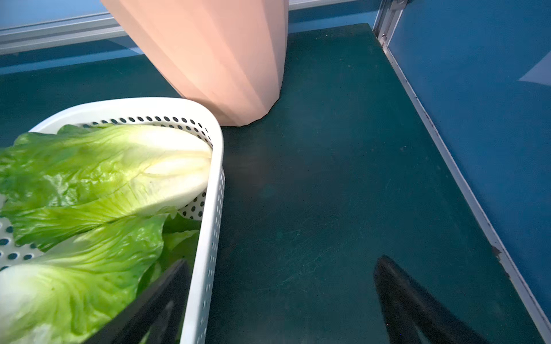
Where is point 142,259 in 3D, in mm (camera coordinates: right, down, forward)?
(-104, 71, 150)

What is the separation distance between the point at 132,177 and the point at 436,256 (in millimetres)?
322

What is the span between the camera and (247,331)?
0.616 feet

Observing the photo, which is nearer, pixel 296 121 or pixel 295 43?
pixel 296 121

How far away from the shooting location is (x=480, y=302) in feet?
0.621

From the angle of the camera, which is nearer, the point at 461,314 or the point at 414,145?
the point at 461,314

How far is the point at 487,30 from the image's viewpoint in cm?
21.4

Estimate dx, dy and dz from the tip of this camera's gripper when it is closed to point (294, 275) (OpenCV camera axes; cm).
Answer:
(2.0, 6.3, 11.2)

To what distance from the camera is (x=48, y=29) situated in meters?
0.330

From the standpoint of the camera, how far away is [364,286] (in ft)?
0.654

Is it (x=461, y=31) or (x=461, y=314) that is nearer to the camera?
(x=461, y=314)

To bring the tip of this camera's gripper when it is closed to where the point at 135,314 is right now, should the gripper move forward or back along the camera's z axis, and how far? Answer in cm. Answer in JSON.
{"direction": "back", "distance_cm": 3.2}

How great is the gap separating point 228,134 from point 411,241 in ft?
0.879

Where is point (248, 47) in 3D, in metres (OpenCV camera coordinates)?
(-0.028, -0.109, 0.196)

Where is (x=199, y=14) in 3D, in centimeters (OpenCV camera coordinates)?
(-6.1, -11.0, 15.4)

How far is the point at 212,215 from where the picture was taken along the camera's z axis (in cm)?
16.3

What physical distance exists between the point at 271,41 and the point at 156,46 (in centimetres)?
11.4

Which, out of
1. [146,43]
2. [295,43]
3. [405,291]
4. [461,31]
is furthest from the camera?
[295,43]

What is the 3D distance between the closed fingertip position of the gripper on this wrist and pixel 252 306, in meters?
0.136

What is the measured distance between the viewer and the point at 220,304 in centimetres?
19.9

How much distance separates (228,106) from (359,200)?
19.9cm

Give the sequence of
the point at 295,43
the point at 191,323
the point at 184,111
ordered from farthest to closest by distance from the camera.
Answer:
the point at 295,43 → the point at 184,111 → the point at 191,323

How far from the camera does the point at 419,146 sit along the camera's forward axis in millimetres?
267

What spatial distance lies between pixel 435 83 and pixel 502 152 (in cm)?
12.9

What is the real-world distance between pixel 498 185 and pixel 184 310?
34.1cm

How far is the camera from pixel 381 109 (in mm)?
297

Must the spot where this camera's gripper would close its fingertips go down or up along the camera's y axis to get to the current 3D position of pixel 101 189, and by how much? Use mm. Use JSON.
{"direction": "up", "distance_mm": 28}
